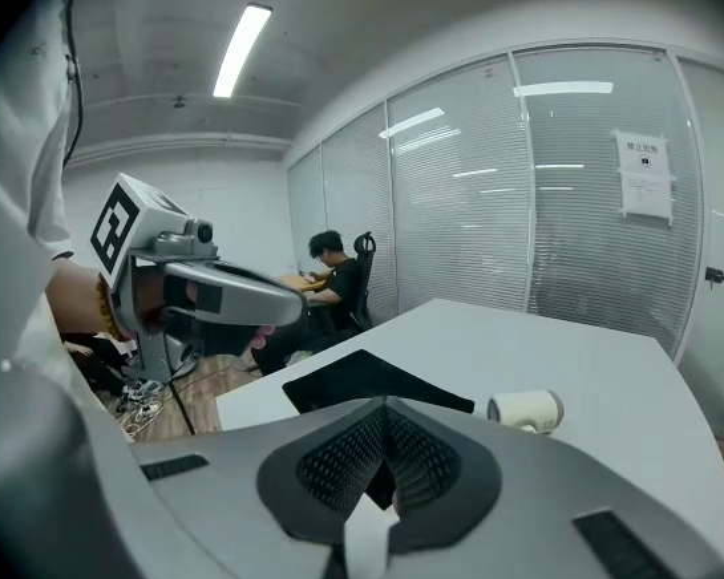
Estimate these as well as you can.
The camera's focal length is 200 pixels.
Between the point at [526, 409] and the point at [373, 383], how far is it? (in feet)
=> 1.0 feet
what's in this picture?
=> A wrist-style camera view of a gripper over a white table with a flat black item and a white cylindrical object on it, with a second handheld gripper at left and a seated person by a glass partition behind.
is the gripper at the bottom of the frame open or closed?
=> closed, or nearly so
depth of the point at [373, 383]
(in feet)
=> 1.4 feet
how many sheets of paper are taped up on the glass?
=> two
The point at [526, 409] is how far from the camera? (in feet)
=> 0.7 feet
